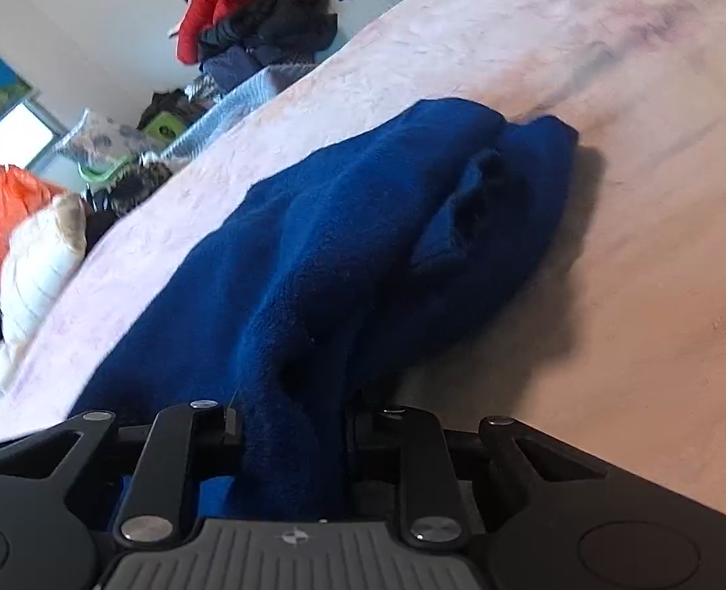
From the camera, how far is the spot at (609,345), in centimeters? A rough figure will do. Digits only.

14

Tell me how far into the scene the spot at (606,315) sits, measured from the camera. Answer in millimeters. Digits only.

143

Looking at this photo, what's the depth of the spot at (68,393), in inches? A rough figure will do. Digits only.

18

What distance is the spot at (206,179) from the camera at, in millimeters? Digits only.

641

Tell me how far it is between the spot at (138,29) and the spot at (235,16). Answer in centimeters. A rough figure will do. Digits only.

134

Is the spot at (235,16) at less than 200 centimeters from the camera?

yes

